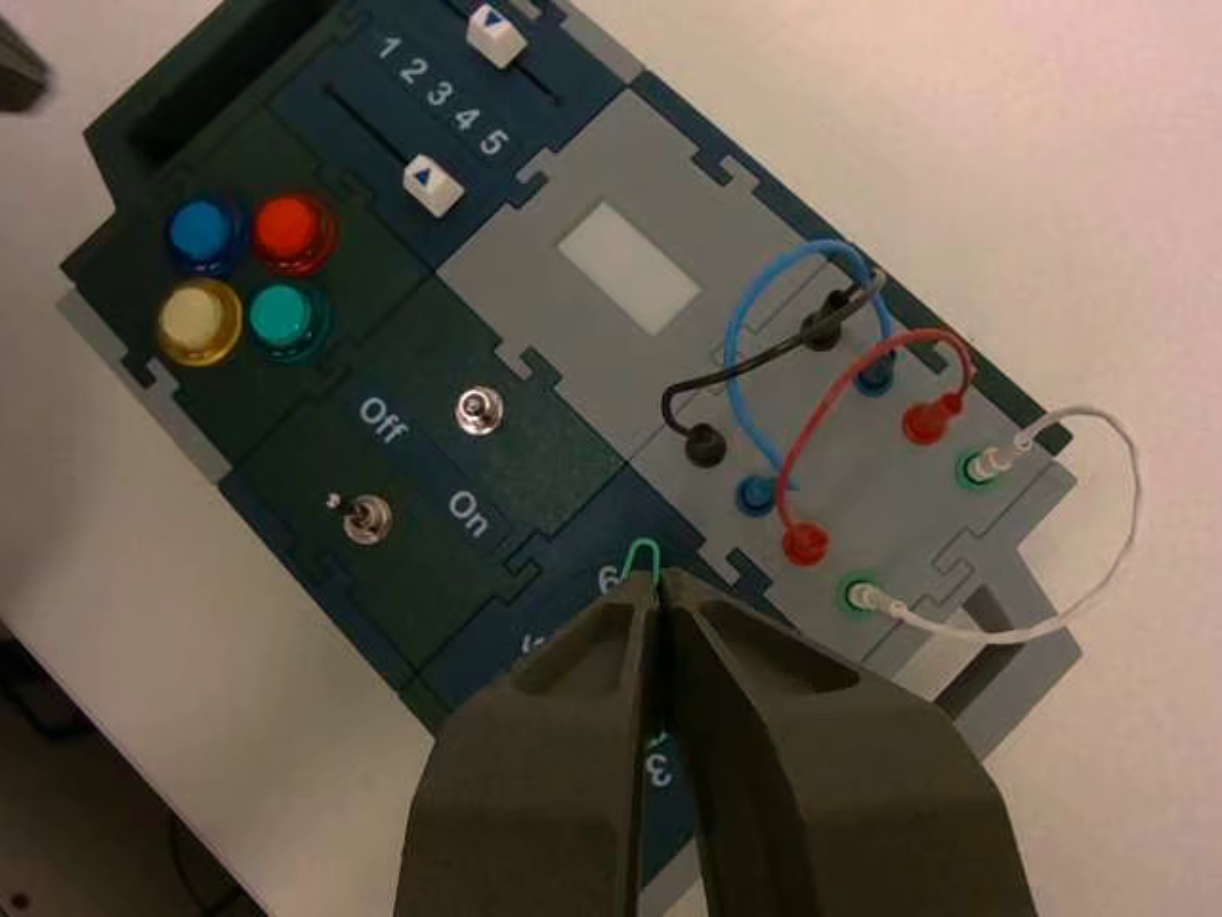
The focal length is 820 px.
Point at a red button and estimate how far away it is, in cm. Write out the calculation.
Location: (293, 218)
Edges: (254, 235), (335, 235)
Size in pixels = 335 - 254 = 81 px
True size ≈ 2.8 cm
Distance = focal length * true size / size in pixels = 820 * 2.8 / 81 = 28.3 cm
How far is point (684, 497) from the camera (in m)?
0.27
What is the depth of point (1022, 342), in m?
0.33
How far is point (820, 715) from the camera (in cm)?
8.2
